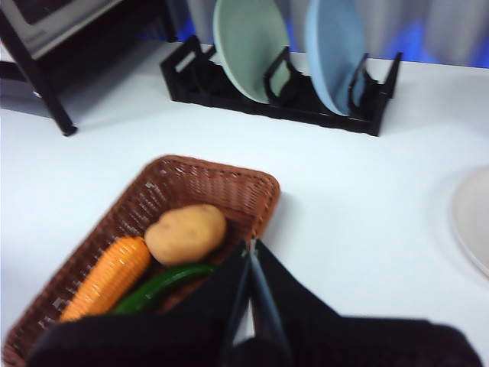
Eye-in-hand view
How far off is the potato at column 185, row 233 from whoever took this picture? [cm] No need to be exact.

Estimated at 38cm.

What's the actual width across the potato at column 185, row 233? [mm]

63mm

